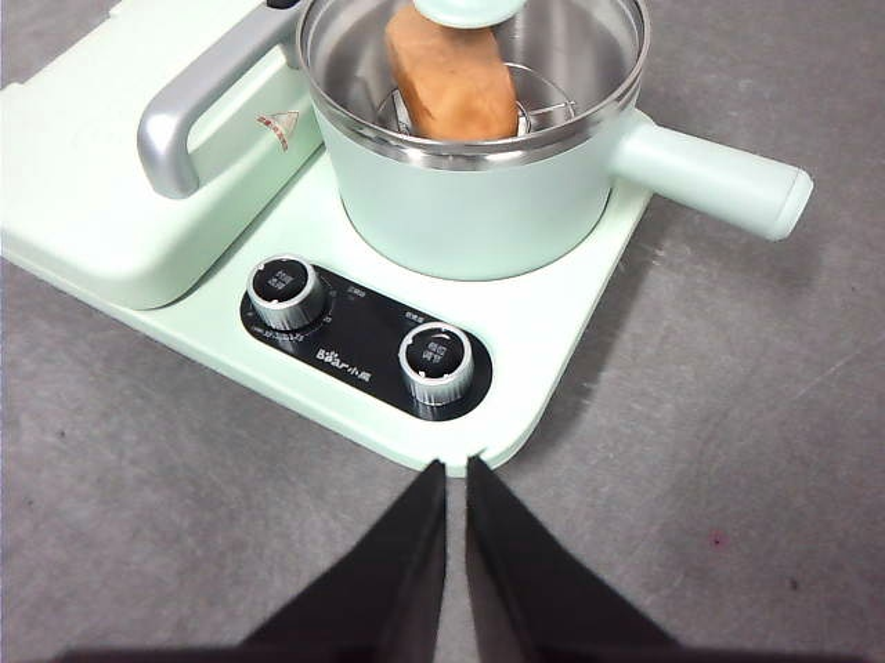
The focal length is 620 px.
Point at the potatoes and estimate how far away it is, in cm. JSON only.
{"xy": [451, 78], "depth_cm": 28.2}
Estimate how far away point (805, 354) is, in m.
0.35
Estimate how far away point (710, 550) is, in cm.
30.2
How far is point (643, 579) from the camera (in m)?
0.30
